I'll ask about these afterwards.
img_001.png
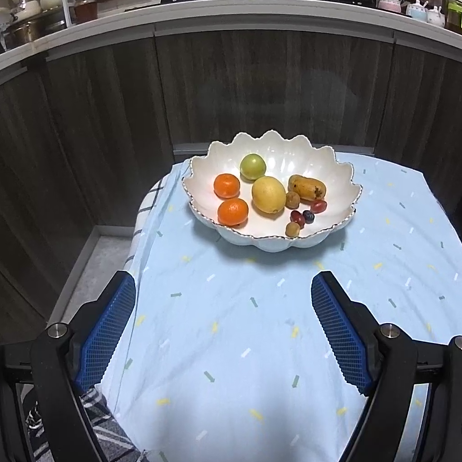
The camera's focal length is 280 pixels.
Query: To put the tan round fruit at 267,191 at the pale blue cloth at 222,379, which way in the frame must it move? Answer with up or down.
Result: Down
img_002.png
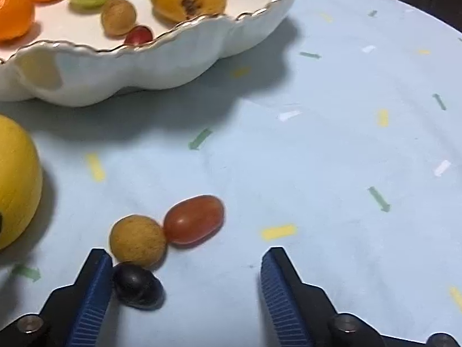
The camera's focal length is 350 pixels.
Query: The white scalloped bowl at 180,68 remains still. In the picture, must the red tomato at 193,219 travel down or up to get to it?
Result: Up
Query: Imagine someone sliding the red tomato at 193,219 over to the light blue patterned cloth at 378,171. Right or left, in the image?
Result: Right
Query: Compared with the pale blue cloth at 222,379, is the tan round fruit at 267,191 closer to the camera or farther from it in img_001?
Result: Farther
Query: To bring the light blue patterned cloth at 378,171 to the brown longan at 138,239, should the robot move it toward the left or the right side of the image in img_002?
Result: Left
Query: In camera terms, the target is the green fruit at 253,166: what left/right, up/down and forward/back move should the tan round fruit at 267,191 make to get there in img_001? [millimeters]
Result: Left: 15 mm, up: 47 mm and forward: 70 mm
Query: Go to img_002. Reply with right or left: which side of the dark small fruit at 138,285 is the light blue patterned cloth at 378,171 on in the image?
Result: Right
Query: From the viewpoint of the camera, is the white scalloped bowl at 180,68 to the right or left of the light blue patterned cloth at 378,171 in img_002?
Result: Left
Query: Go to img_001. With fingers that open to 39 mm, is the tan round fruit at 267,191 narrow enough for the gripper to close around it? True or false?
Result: False
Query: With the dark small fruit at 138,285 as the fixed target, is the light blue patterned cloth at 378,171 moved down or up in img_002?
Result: Down
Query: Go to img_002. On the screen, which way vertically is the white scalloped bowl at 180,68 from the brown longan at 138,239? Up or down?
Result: Up
